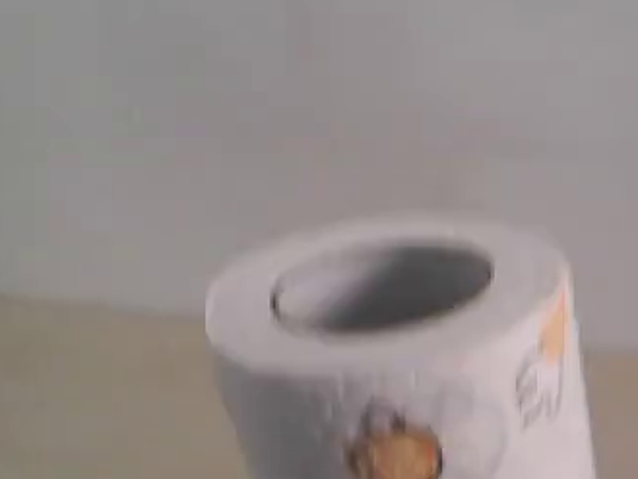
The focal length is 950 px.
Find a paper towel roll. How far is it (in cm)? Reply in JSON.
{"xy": [400, 353], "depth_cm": 18.0}
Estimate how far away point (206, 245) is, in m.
0.743
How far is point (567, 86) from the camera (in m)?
0.563
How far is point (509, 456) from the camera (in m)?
0.191
